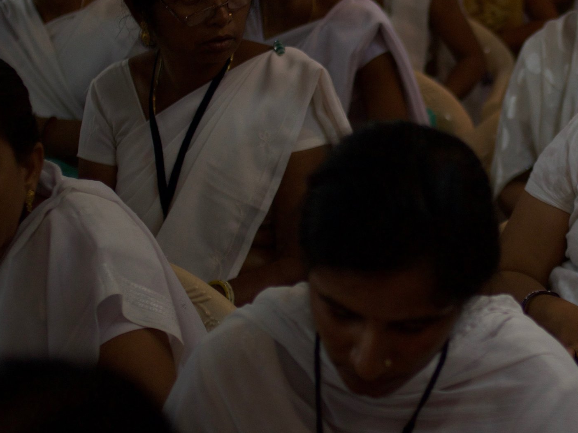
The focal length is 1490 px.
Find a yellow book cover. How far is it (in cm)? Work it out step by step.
Location: (496, 4)
Opposite edges: (464, 0), (524, 7)
Size in the image = √((524 - 464)² + (7 - 0)²) = 60 px
Real size ≈ 16.1 cm
Depth = focal length · real size / size in the image = 1490 · 16.1 / 60 = 399.8 cm
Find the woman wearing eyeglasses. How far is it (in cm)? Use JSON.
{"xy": [208, 112], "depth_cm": 241.2}
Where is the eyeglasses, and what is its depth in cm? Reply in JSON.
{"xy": [212, 10], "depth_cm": 240.1}
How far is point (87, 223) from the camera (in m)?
1.843
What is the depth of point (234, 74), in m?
2.460
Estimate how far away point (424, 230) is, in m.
1.577
